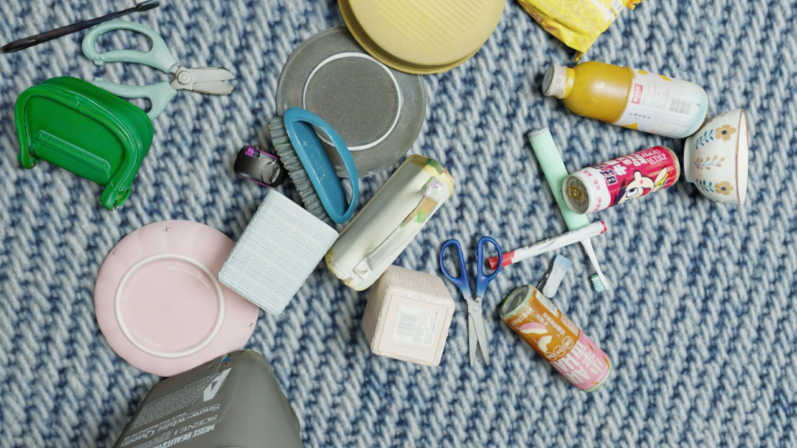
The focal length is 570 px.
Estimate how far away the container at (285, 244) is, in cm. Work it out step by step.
Edges: (305, 209), (246, 299)
Actual size ≈ 12.0 cm
Apparent size = √((305 − 246)² + (299 − 209)²) = 108 px
Distance = focal length × actual size ÷ apparent size = 570 × 12.0 ÷ 108 = 63.3 cm
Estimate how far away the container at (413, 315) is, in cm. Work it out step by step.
Edges: (418, 271), (396, 359)
Actual size ≈ 10.5 cm
Apparent size = √((418 − 396)² + (359 − 271)²) = 91 px
Distance = focal length × actual size ÷ apparent size = 570 × 10.5 ÷ 91 = 65.8 cm
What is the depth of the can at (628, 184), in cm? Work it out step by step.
Edges: (564, 199), (679, 161)
Actual size ≈ 14.4 cm
Apparent size = √((679 − 564)² + (199 − 161)²) = 121 px
Distance = focal length × actual size ÷ apparent size = 570 × 14.4 ÷ 121 = 67.8 cm
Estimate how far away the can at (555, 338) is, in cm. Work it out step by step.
Edges: (508, 294), (603, 383)
Actual size ≈ 16.2 cm
Apparent size = √((603 − 508)² + (383 − 294)²) = 130 px
Distance = focal length × actual size ÷ apparent size = 570 × 16.2 ÷ 130 = 71.0 cm
